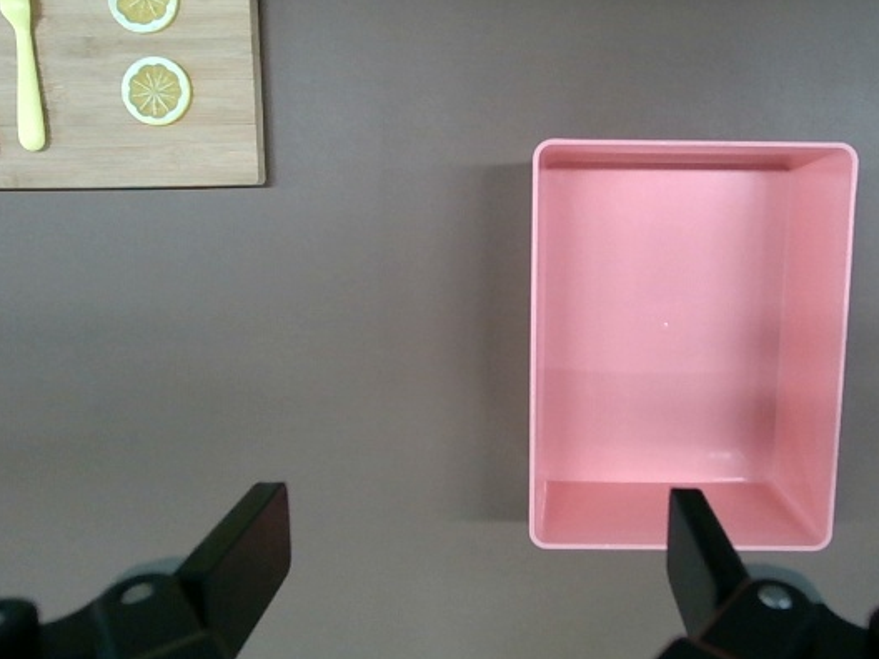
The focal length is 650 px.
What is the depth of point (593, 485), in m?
0.603
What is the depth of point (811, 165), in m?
0.541
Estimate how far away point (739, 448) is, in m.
0.603
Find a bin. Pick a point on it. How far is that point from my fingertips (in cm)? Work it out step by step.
Where the fingertips would meet: pixel (484, 500), depth ~ 16.4 cm
Bin: pixel (690, 348), depth ~ 59.3 cm
Forward = object depth - fingertip depth = 59.3 - 16.4 = 42.9 cm
Right of the fingertips ~ 16.1 cm
Down from the fingertips ~ 1.7 cm
Distance = sqrt(forward**2 + right**2 + down**2) = sqrt(42.9**2 + 16.1**2 + 1.7**2) = 45.9 cm
